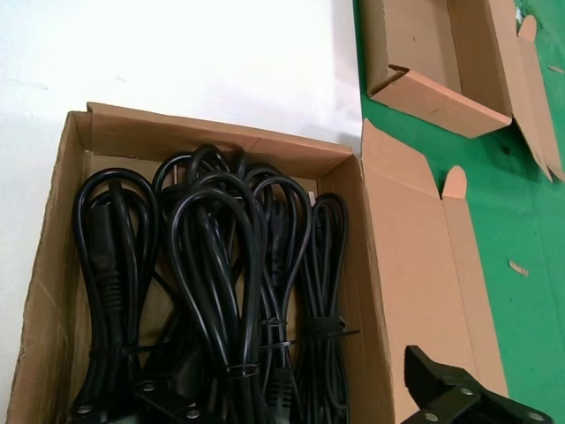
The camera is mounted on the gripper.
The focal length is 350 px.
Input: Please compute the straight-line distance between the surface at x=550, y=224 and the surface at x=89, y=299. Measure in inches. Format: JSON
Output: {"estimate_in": 23.1}
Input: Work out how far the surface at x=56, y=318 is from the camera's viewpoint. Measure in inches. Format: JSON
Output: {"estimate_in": 6.6}
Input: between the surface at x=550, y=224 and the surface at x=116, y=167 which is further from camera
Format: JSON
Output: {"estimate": "surface at x=550, y=224"}
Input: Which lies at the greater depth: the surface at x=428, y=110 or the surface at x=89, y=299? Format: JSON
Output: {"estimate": "surface at x=428, y=110"}
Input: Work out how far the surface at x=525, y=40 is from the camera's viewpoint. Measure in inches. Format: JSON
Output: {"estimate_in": 22.5}
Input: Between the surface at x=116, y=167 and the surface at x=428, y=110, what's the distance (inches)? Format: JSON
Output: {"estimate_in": 13.2}
